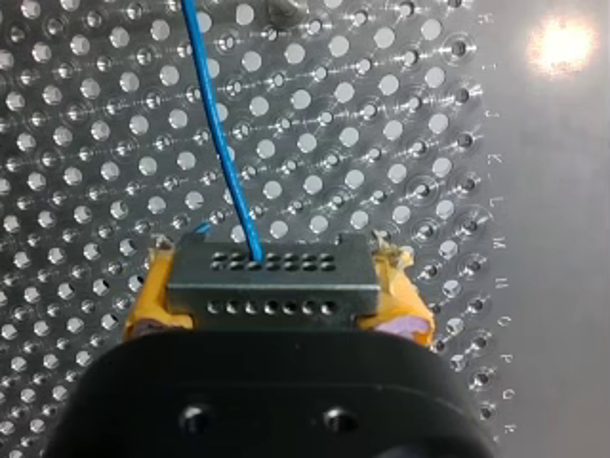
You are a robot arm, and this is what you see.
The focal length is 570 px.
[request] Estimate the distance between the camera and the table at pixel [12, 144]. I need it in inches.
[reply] 11.2 inches.
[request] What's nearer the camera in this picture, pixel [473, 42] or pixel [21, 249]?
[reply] Pixel [473, 42].
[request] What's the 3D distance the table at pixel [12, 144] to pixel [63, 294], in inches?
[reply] 3.3 inches.
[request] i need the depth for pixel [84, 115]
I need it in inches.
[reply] 10.9 inches.
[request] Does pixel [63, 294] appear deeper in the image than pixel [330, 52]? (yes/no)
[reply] Yes.
